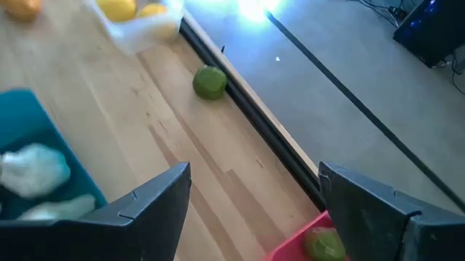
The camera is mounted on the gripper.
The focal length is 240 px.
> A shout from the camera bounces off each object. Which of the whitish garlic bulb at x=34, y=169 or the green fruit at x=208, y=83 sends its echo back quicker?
The whitish garlic bulb
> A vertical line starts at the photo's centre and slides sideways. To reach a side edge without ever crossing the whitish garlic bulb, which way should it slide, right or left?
Right
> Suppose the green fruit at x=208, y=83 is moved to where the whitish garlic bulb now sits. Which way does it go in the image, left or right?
Left
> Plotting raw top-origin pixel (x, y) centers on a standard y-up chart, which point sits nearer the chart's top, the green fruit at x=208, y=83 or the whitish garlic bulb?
The whitish garlic bulb
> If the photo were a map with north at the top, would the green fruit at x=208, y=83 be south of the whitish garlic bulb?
No
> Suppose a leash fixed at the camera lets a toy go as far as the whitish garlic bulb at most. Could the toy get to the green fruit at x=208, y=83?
No
